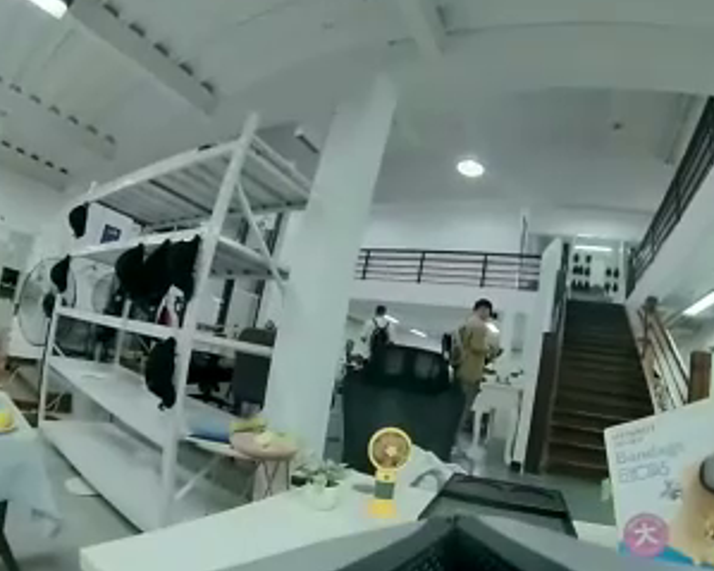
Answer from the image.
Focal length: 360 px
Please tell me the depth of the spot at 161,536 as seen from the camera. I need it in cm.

Roughly 38 cm from the viewpoint.

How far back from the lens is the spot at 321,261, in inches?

Approximately 69 in.

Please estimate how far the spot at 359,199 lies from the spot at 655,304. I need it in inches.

~185 in

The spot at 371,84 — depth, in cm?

Depth: 201 cm.

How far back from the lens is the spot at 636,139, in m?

Close to 5.02 m.

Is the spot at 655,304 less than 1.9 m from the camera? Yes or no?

No.

